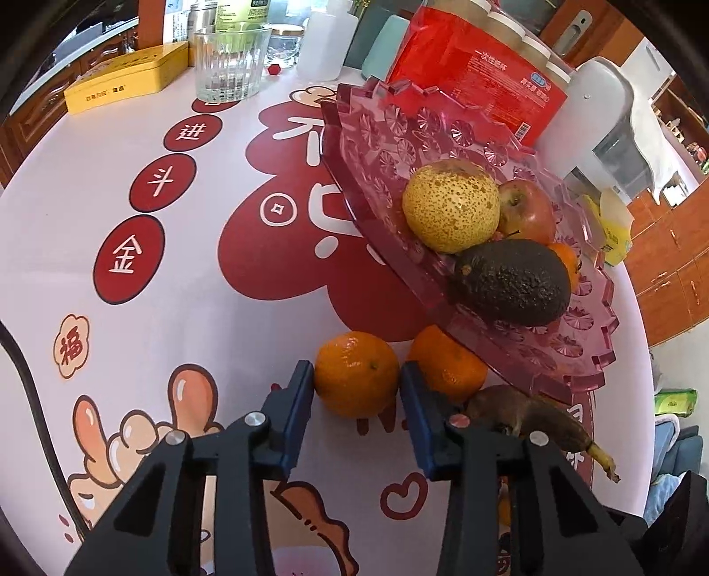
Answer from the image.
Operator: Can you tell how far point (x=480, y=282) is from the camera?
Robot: Approximately 5.8 inches.
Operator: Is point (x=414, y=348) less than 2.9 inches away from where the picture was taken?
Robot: No.
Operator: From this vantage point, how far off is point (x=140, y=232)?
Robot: 5.2 inches, roughly.
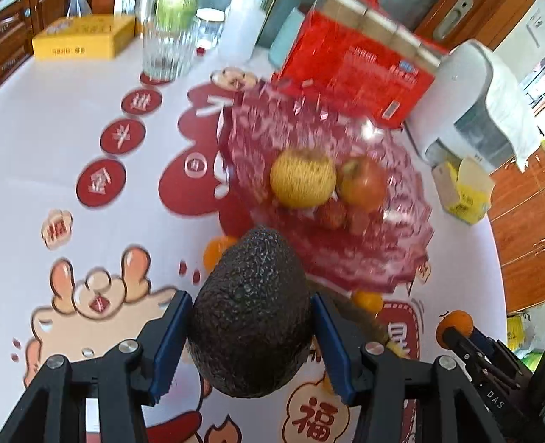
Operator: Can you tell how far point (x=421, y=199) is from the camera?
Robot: Approximately 12.1 inches.
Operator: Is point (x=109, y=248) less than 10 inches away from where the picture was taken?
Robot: Yes.
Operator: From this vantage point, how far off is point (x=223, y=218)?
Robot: 10.3 inches, roughly.
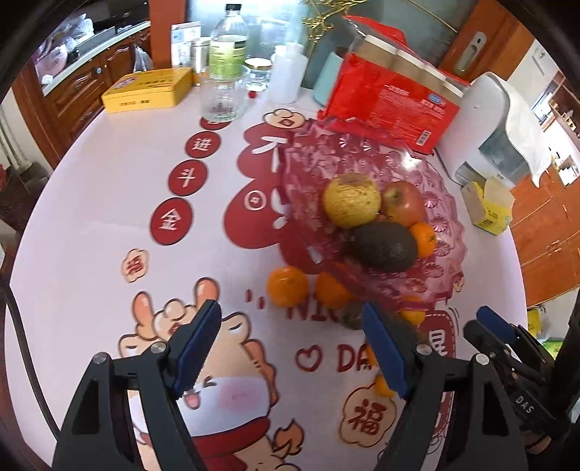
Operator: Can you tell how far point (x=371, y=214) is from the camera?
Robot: Approximately 9.4 inches.
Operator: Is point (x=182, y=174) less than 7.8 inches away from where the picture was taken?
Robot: No.
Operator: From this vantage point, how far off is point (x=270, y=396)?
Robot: 7.3 inches, roughly.
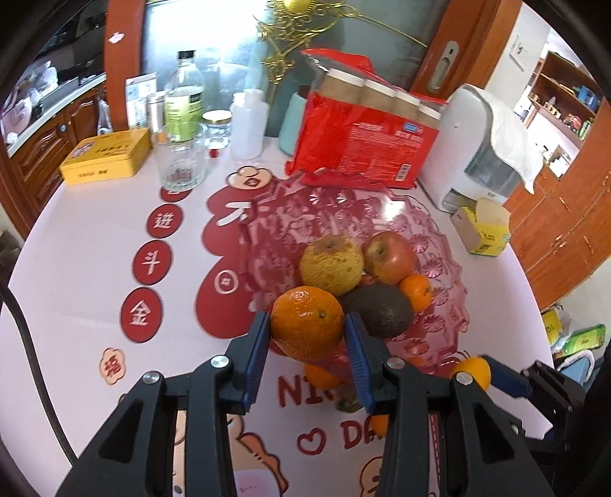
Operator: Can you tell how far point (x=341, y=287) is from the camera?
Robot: Approximately 9.0 inches.
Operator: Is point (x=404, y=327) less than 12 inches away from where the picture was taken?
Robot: Yes.
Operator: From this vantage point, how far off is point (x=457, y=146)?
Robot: 14.0 inches, roughly.
